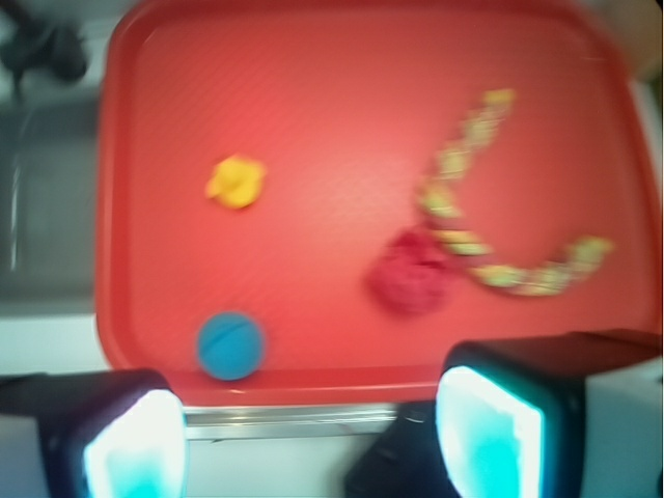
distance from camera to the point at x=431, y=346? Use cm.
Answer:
22.7 cm
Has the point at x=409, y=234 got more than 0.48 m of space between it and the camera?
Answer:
no
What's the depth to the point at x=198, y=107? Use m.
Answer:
0.241 m
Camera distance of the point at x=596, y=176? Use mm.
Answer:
241 mm
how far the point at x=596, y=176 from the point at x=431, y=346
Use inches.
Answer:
7.1 in
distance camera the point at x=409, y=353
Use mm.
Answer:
227 mm
